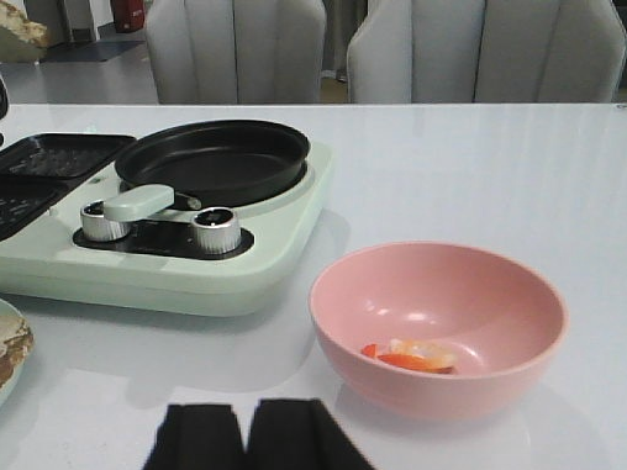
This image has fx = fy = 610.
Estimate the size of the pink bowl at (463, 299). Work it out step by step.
Real span: about 12.1 cm
Edges: (316, 330), (564, 330)
Apparent span = 564 - 316 = 248 px
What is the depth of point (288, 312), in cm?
43.9
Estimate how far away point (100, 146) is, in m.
0.63
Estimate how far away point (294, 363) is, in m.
0.39
